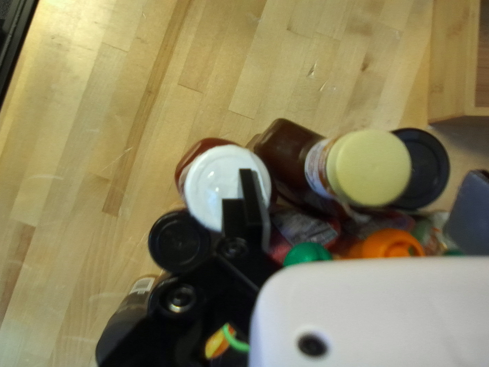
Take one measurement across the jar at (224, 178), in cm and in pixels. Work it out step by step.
Actual span ≈ 5.1 cm
Edges: (184, 200), (260, 159)
Span in the image = √((260 - 184)² + (200 - 159)²) = 86 px
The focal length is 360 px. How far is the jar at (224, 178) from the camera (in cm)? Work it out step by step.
Depth = focal length · actual span / span in the image = 360 · 5.1 / 86 = 21.3 cm
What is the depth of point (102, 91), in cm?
35.5
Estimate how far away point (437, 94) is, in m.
0.349
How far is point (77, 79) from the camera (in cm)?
35.4
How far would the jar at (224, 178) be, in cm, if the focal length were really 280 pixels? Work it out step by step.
Depth = focal length · actual span / span in the image = 280 · 5.1 / 86 = 16.6 cm
